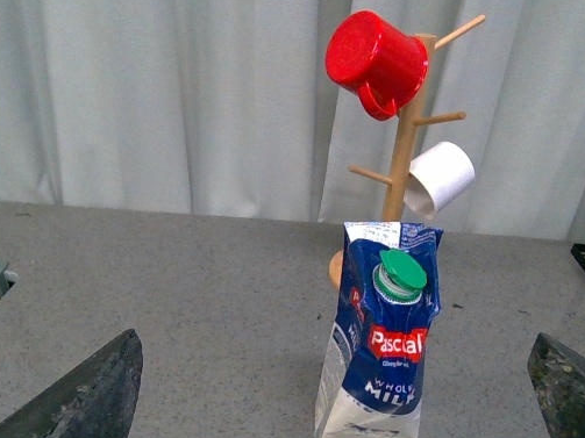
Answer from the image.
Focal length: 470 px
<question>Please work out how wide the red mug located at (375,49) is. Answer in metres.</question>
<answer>I'd say 0.092m.</answer>
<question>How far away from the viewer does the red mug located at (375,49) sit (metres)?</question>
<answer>It's about 0.389m away.</answer>
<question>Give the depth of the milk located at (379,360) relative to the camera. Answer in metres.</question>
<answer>The depth is 0.278m.</answer>
